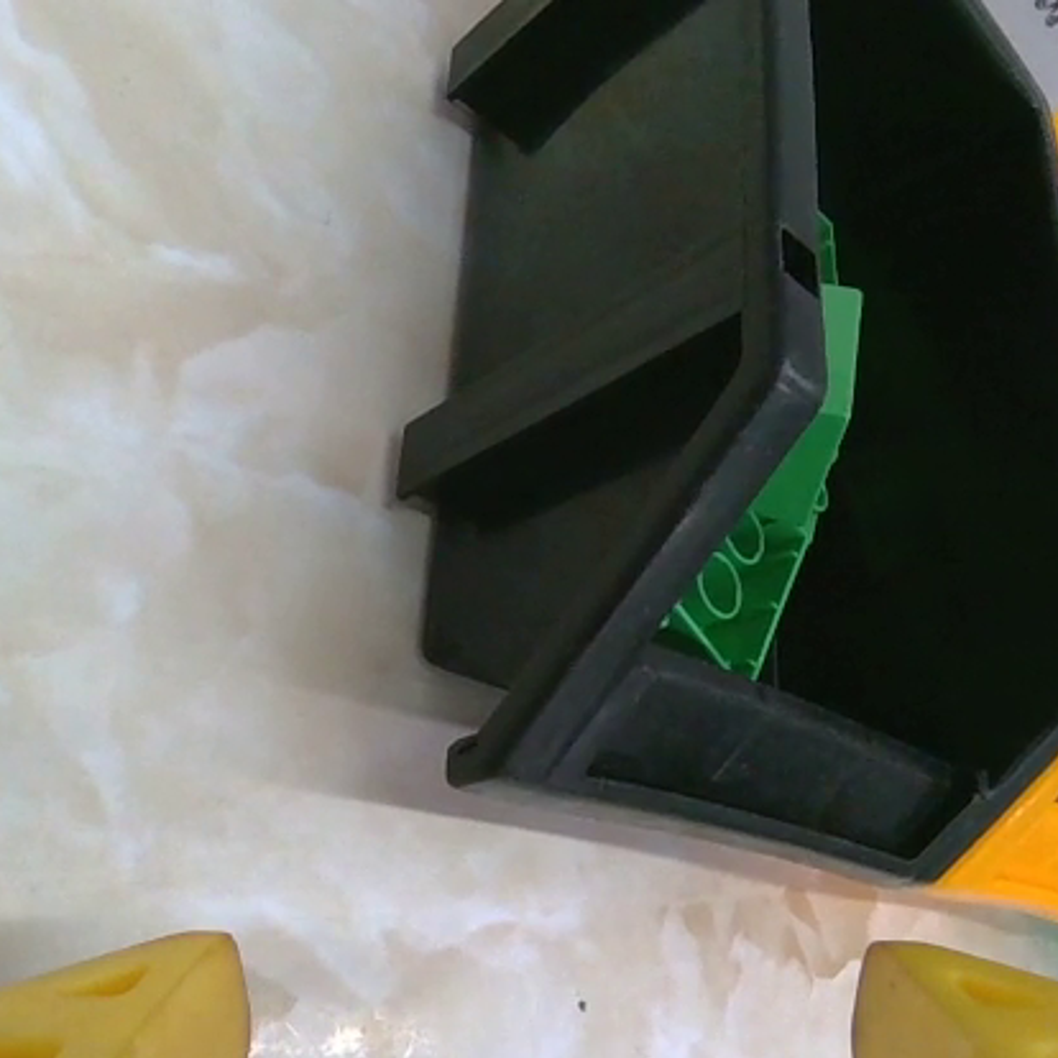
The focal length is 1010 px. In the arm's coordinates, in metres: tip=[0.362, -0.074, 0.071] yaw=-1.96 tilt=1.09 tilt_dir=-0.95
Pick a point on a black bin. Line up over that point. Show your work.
Black bin: pixel (665, 141)
Spot straight below the gripper: (238, 999)
Offset right in the image ≈ 0.021 m
Offset up in the image ≈ 0.121 m
Image right, in the arm's axes = (cos(yaw), sin(yaw)) = (cos(-1.96), sin(-1.96)) = (-0.379, -0.925)
Image up, in the arm's axes = (-sin(yaw), cos(yaw)) = (0.925, -0.379)
Move = offset right × image right + offset up × image up = 0.021 × (-0.379, -0.925) + 0.121 × (0.925, -0.379) = (0.104, -0.065) m
Goal = tip + move = (0.362, -0.074) + (0.104, -0.065) = (0.466, -0.139) m
Length of the move = √(0.104² + (-0.065)²) = 0.123 m
Lined up to begin with (within 0.02 m)? 0.123 ≥ 0.02, so no
